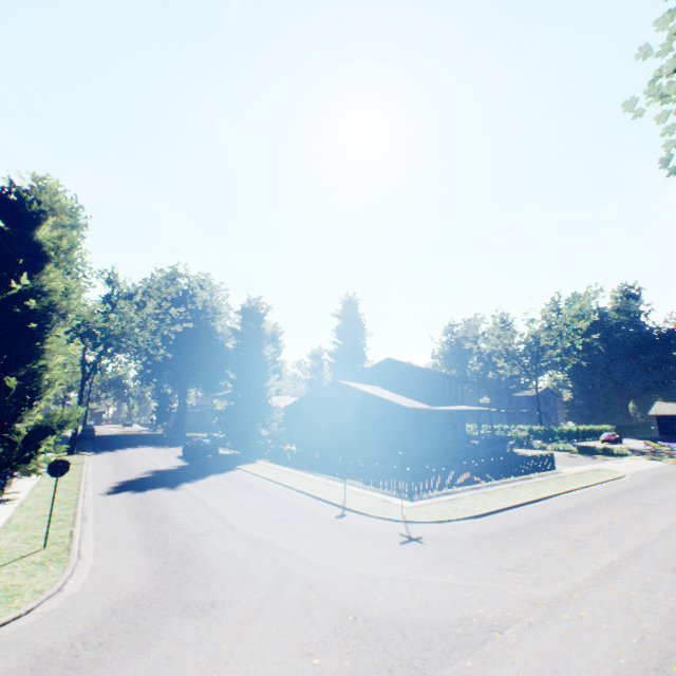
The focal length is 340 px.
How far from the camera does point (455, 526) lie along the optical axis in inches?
460

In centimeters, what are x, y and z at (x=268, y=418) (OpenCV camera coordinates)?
(-710, 829, 3469)

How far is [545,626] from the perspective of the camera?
614 cm

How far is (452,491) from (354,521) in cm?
694

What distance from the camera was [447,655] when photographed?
5387 mm

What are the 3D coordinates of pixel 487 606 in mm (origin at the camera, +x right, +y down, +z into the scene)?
(2993, 5384, 6770)

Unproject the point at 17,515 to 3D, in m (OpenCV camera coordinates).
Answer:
(-11.48, 6.37, 12.10)

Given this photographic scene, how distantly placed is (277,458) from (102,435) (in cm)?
4728

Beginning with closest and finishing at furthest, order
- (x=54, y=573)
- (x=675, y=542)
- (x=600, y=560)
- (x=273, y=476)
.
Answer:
(x=54, y=573), (x=600, y=560), (x=675, y=542), (x=273, y=476)

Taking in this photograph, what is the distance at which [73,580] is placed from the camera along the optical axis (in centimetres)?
765

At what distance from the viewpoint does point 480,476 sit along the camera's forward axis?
62.6 feet

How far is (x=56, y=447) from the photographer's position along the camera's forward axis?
16.5 m

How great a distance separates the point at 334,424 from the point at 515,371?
1854 inches

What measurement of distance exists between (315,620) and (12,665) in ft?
15.2

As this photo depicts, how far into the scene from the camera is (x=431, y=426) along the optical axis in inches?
1276

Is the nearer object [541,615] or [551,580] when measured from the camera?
[541,615]

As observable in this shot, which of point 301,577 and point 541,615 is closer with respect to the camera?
point 541,615

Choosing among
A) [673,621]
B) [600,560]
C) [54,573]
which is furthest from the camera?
[600,560]

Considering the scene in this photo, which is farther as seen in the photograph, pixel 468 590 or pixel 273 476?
pixel 273 476

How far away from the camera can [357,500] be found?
14867mm

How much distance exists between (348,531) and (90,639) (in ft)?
23.3

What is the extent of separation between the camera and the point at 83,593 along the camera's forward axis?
23.4 feet

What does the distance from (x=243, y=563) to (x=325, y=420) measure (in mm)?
21256
